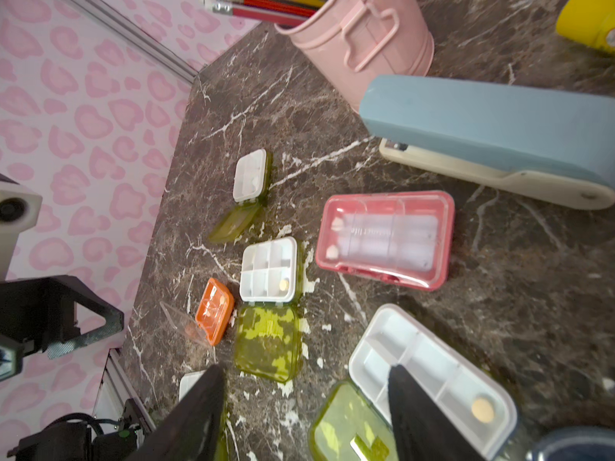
Let me know the length of the pink rectangular plastic pillbox at column 386, row 234. Measure in centimeters. Round it. Leave out the unit.
11
In the real world, how wide is the pink rectangular plastic pillbox at column 386, row 234 in centimeters? Round it. Leave out the unit.
7
Which one is more distant from the lens: the white plastic tray at column 268, row 258 or the grey-blue stapler at column 555, row 146?
white plastic tray
Estimate, in the real 3D scene, the distance from the white plastic tray at column 268, row 258 to the pink rectangular plastic pillbox at column 386, row 234. Measure in centimeters. Round it. Leave out the unit.
14
Tell me how far into the scene the pink rectangular plastic pillbox at column 386, row 234 sits, measured from the camera. Measure in centimeters. Round it. Leave out the unit.
22
